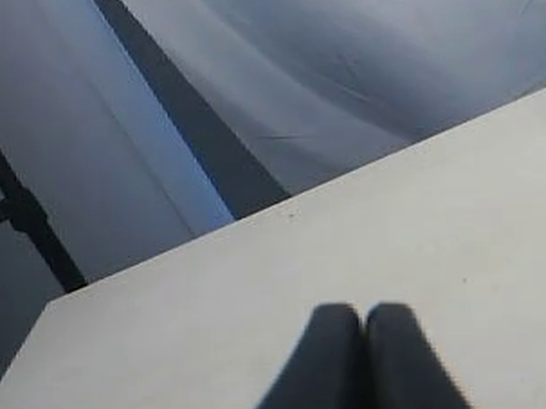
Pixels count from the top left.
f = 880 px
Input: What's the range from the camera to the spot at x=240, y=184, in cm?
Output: Looks like 106.1 centimeters.
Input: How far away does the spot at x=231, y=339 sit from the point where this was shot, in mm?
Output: Its depth is about 591 millimeters.
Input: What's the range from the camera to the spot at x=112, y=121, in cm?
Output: Estimated at 108.2 centimeters.
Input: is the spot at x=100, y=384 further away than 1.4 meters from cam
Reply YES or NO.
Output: NO
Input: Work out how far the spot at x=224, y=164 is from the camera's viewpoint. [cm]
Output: I'd estimate 104.9 centimeters.
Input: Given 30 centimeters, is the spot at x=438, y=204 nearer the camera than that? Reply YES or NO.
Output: NO
